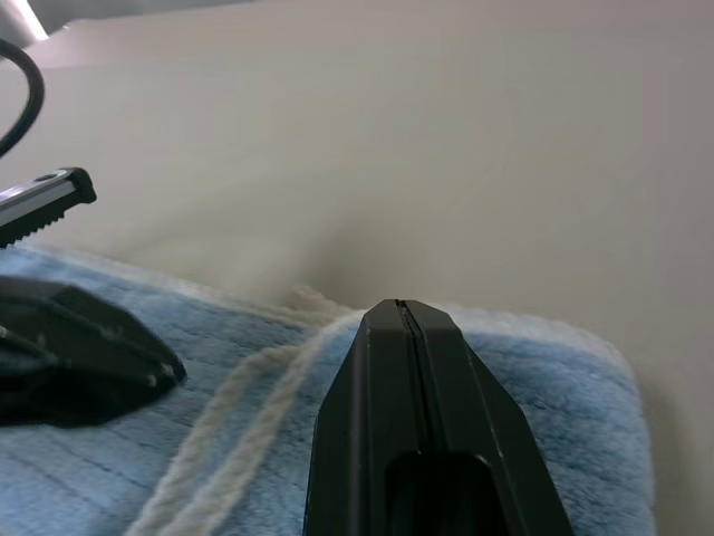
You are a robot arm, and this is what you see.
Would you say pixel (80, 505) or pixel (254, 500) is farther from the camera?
pixel (80, 505)
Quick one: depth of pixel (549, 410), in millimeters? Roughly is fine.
about 95 millimetres
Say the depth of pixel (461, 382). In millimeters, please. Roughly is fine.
about 66 millimetres
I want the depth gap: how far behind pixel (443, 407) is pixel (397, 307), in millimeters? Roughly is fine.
about 28 millimetres
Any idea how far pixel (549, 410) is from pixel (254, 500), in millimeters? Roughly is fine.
about 70 millimetres
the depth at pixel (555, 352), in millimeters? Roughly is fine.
about 102 millimetres
